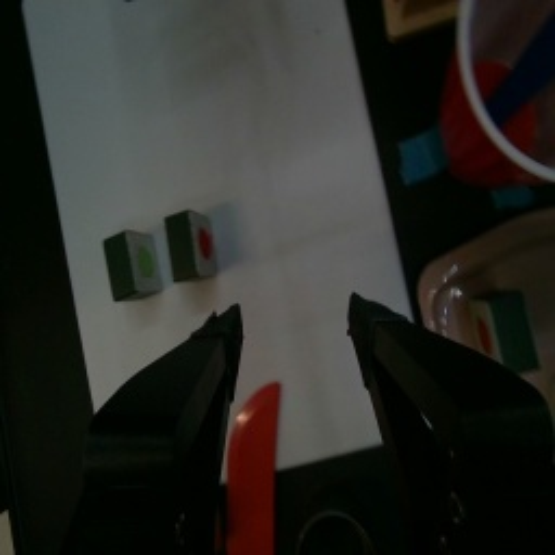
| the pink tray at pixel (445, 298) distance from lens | 23.8cm |
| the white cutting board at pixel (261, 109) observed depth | 26.3cm |
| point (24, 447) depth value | 30.4cm |
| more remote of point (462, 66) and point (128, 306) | point (128, 306) |
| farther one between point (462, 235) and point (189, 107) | point (189, 107) |
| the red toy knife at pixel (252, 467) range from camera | 26.2cm |
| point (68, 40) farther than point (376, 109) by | 4.8cm |
